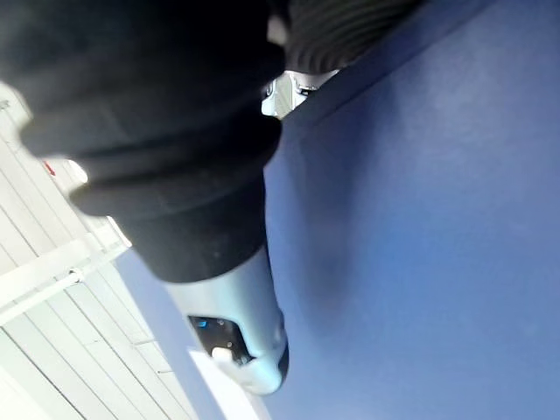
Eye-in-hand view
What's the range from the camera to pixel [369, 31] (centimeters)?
It's roughly 11.7 cm from the lens.
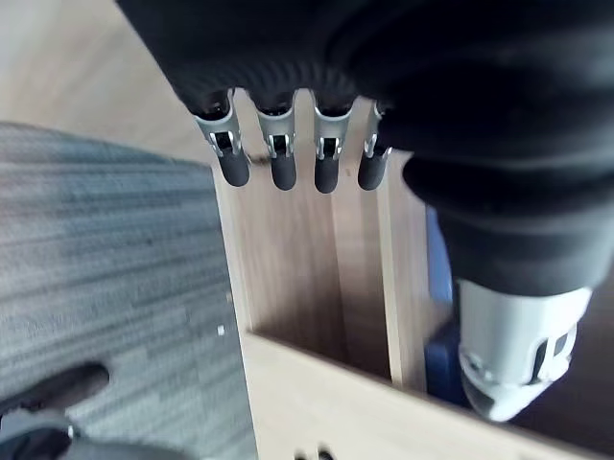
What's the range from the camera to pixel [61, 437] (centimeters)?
It's roughly 25.2 cm from the lens.
